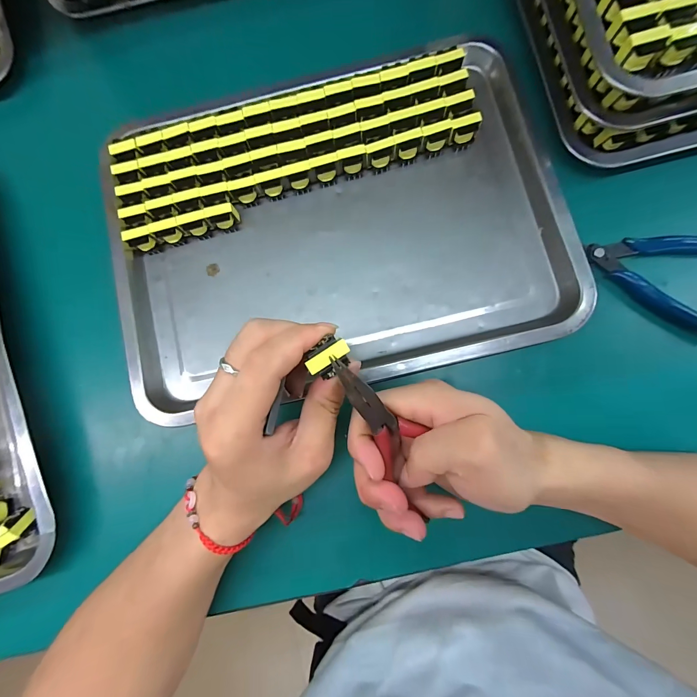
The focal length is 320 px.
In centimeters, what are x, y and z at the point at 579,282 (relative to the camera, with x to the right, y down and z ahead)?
(17.9, -5.1, 25.2)

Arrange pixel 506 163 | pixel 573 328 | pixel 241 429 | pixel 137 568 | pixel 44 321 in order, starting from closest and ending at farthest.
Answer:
1. pixel 241 429
2. pixel 137 568
3. pixel 573 328
4. pixel 506 163
5. pixel 44 321

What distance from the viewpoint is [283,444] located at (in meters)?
0.18

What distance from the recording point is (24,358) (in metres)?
0.29

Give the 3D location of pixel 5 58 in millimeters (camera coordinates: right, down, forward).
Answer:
(-335, -283, 317)

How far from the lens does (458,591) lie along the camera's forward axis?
34.6 centimetres

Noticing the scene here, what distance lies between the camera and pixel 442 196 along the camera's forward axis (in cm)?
29.0

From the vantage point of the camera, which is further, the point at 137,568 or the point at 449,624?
the point at 449,624

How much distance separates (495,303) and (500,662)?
0.30 meters

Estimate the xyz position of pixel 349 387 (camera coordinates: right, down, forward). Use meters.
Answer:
(0.000, 0.020, 0.170)

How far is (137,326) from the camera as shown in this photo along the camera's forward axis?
0.28 metres

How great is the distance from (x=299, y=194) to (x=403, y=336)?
0.16 m

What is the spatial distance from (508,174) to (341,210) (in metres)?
0.15

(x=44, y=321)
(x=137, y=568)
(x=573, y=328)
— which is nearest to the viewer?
(x=137, y=568)

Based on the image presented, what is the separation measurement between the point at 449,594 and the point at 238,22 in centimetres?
67.6

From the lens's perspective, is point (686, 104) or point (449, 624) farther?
point (449, 624)

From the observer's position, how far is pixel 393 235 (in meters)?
0.29

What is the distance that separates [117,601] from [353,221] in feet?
1.07

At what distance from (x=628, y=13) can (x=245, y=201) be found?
30.0cm

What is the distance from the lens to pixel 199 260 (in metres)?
0.30

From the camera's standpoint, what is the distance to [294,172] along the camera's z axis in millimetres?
277

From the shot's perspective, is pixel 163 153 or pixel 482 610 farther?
pixel 482 610

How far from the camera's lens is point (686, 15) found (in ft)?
0.71
